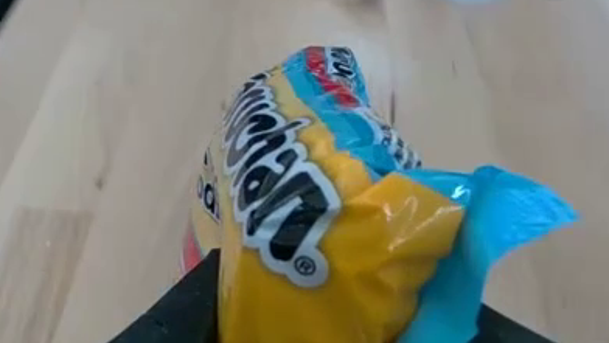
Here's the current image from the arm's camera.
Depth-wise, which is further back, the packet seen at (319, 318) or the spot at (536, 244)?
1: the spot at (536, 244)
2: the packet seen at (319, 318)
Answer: 1
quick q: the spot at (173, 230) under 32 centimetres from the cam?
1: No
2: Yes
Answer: 2
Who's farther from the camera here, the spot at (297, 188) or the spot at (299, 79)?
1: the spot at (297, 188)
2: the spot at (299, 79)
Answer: 2
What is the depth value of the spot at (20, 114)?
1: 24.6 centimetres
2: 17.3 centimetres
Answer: 1
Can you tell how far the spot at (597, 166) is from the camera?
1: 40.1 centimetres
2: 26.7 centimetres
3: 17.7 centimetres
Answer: 2
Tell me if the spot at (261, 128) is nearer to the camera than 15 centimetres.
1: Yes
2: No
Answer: 1
